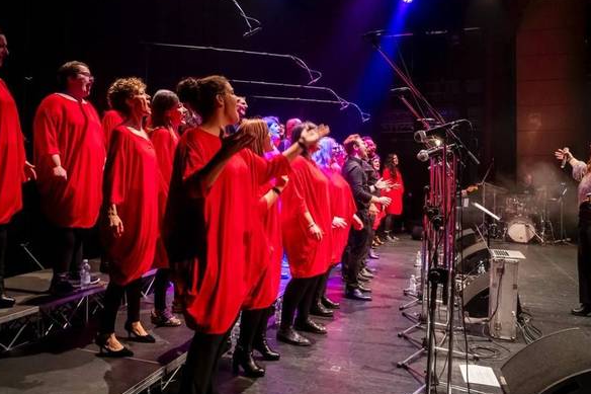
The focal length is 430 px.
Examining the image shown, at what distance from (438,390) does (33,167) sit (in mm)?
3805

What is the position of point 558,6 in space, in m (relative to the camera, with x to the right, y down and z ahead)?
(7.45, -5.40, 11.80)

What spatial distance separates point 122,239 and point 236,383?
143 cm

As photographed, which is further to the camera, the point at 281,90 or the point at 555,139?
the point at 555,139

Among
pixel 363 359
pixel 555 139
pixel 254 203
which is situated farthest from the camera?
pixel 555 139

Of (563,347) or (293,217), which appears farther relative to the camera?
(293,217)

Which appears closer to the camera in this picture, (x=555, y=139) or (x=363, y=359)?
(x=363, y=359)

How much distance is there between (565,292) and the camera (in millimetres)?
6484

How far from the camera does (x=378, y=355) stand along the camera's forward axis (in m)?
4.02

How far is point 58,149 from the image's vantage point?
11.1 feet

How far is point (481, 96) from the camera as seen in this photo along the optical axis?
47.1ft

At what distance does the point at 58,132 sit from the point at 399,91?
298 centimetres

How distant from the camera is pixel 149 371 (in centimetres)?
282

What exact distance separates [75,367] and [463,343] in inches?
139

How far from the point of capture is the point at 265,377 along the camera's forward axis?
348 cm

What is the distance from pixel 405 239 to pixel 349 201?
8.03m

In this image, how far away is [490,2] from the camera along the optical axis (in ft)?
42.3

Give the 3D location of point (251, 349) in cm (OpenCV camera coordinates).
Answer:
(-36, 124, 351)

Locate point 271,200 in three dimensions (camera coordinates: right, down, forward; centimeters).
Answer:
(-16, 2, 286)

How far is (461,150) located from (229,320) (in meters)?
2.21

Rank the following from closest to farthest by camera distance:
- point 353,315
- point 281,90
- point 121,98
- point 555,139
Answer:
point 121,98
point 353,315
point 281,90
point 555,139

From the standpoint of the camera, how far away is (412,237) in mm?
12910

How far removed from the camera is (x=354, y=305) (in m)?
5.71
